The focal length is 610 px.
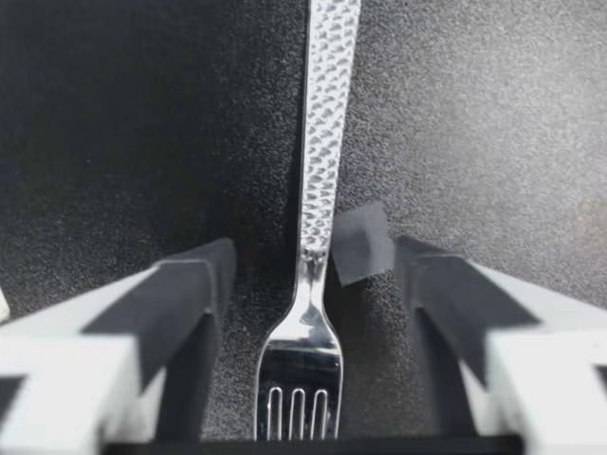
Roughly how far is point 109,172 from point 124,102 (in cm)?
1.9

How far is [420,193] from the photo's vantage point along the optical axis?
0.572 ft

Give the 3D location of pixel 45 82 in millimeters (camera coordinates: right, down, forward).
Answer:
(-74, -38, 162)

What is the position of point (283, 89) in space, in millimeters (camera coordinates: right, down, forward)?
(-11, -37, 166)

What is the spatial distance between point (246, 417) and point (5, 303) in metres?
0.076

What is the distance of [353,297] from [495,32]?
0.278 feet

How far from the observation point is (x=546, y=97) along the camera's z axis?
0.172 metres

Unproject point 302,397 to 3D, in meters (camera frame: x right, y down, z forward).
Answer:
(-0.006, 0.048, 0.166)

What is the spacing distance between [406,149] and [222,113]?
2.06 inches

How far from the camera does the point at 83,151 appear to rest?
0.166 meters

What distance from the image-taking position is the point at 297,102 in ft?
0.550

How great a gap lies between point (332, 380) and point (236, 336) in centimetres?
3.1

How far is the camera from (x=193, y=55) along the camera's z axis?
0.537 ft

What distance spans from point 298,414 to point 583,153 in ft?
0.364

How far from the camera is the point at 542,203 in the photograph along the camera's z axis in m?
0.177

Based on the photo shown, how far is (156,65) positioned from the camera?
0.537 feet

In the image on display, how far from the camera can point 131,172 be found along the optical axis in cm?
16.7

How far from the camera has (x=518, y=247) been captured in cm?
17.9
